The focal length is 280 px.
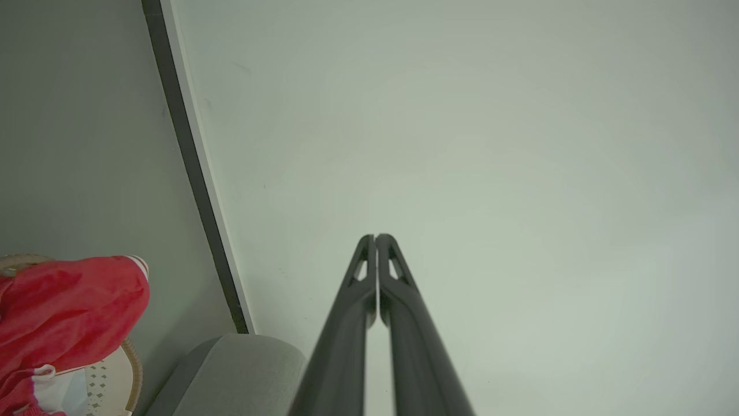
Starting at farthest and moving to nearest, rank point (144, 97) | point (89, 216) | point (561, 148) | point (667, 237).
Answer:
point (667, 237)
point (561, 148)
point (144, 97)
point (89, 216)

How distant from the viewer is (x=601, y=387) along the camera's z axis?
43.48 inches

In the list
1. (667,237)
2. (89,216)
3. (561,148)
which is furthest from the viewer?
(667,237)

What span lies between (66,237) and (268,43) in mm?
515

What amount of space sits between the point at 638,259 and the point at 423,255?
644mm

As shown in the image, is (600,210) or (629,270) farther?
(629,270)

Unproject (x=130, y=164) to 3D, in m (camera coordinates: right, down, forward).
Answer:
(-0.488, -0.113, 0.552)

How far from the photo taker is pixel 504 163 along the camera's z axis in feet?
2.28

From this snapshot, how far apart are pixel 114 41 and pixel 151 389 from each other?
0.73 meters

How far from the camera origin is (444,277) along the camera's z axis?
864mm

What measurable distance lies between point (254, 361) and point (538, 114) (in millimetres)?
875

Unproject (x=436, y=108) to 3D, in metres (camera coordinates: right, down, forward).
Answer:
(0.152, -0.256, 0.641)

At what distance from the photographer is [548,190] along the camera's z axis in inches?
28.46

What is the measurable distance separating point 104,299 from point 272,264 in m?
0.54

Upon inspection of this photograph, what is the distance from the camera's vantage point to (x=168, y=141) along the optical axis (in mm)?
655

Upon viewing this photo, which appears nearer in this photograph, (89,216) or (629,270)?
(89,216)

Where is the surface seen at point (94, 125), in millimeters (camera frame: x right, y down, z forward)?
(-488, -169, 471)

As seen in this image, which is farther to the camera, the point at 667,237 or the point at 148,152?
the point at 667,237

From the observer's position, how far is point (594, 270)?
83.0 centimetres

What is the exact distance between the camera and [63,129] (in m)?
0.42

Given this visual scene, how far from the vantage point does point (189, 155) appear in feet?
2.29

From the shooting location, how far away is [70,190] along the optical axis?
43.5 centimetres

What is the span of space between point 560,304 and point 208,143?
1.14m
